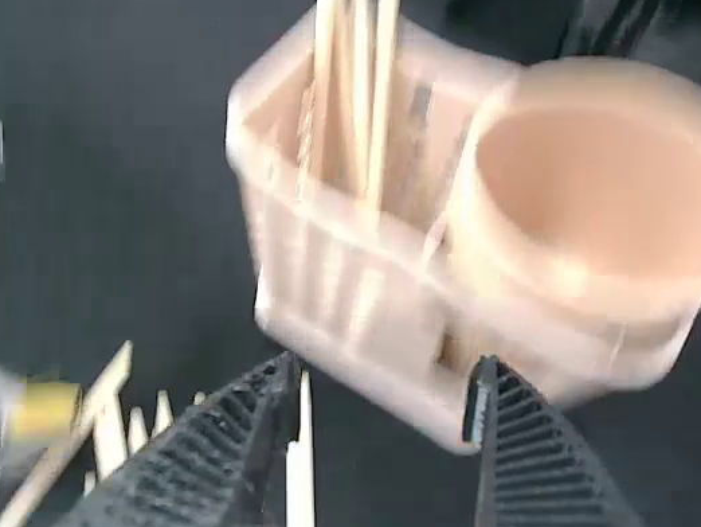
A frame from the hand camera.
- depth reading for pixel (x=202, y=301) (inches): 12
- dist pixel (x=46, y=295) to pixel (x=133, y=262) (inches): 2
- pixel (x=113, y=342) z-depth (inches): 12
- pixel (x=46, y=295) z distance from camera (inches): 12
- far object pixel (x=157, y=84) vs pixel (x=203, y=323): pixel (x=157, y=84)
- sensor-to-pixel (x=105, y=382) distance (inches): 12
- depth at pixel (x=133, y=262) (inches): 13
